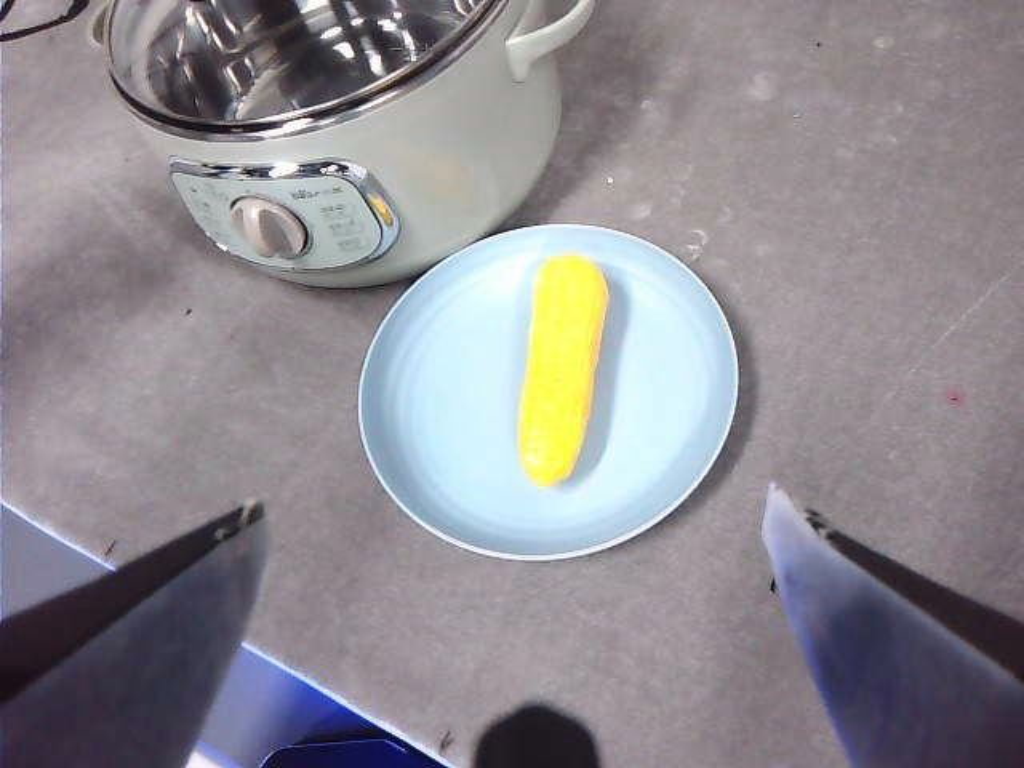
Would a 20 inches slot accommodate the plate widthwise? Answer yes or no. Yes.
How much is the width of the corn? 1.4 inches.
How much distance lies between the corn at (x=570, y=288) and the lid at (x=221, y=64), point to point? 10.7 inches.
